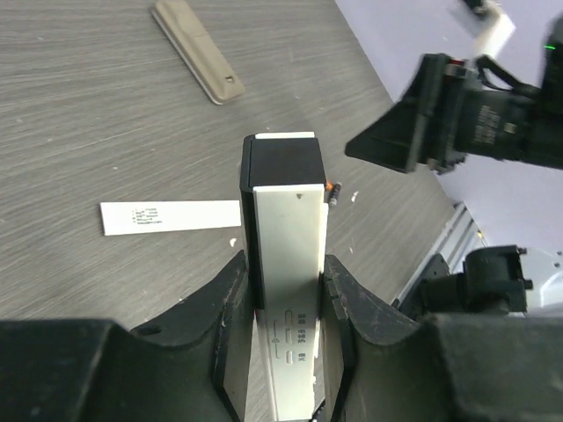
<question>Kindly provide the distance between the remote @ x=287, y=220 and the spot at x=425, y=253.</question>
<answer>About 58.2 centimeters.</answer>
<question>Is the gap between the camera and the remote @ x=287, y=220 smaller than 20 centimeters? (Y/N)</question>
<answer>Y</answer>
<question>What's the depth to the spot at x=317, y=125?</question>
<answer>Its depth is about 56.1 centimeters.</answer>
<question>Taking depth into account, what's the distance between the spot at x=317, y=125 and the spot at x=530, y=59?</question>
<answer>Looks like 39.2 centimeters.</answer>
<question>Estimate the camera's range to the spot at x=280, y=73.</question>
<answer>About 54.9 centimeters.</answer>
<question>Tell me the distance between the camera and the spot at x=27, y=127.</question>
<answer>Roughly 30.9 centimeters from the viewpoint.</answer>
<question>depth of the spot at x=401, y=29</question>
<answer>Roughly 71.6 centimeters.</answer>
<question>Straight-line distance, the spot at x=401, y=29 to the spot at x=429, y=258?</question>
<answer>Somewhere around 43.5 centimeters.</answer>
